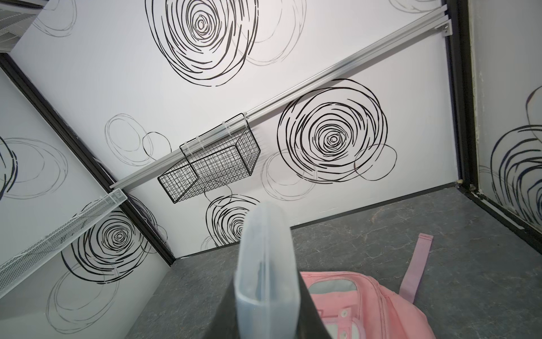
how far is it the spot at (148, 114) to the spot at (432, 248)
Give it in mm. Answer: 900 mm
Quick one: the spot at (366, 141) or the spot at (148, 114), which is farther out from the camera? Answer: the spot at (148, 114)
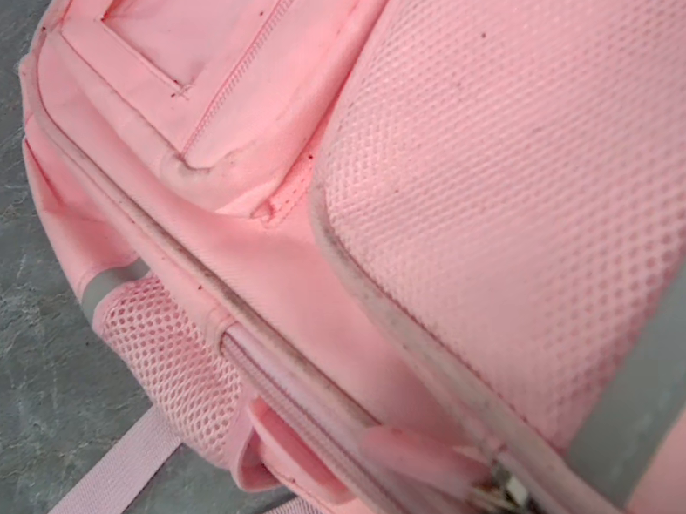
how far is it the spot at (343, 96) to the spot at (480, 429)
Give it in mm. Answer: 75 mm
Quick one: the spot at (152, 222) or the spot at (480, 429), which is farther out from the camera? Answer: the spot at (152, 222)
